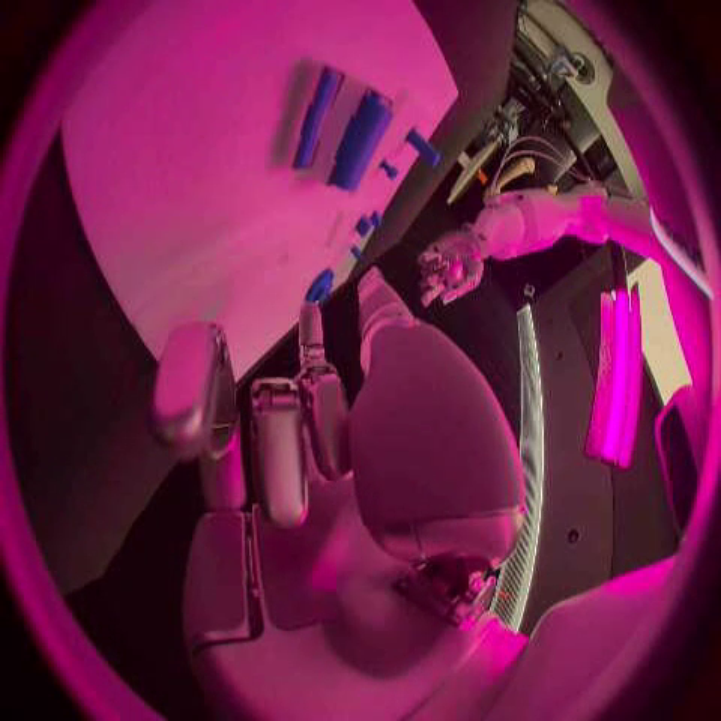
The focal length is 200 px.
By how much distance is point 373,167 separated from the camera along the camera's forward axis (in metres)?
0.186

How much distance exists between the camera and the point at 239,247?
0.125 meters

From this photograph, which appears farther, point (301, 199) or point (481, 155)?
point (481, 155)

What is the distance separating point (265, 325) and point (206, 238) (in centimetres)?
17.3

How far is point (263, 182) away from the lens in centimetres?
10.3

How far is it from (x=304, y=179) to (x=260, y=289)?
3.89 inches

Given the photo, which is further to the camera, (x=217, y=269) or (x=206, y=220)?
(x=217, y=269)

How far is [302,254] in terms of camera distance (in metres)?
0.219

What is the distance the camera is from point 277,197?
4.83 inches

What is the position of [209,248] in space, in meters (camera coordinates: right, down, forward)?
(-0.093, -0.057, 0.101)

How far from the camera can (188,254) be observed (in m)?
0.089

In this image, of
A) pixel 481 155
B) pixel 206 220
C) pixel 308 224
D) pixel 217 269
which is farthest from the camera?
pixel 481 155

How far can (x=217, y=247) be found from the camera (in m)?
0.107

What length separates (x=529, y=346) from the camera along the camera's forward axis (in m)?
2.088

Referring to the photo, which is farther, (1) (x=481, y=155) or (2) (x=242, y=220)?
(1) (x=481, y=155)

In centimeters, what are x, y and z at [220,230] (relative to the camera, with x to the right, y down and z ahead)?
(-8.5, -6.5, 10.0)

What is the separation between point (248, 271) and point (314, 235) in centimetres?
8.9

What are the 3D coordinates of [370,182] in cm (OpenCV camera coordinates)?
(1.8, -17.2, 20.9)

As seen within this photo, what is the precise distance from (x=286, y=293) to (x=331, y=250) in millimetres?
86

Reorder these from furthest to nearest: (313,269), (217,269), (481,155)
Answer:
(481,155)
(313,269)
(217,269)

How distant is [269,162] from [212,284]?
0.262 feet

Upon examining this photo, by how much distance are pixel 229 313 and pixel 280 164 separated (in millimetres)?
115

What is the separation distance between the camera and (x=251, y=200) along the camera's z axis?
0.106 meters
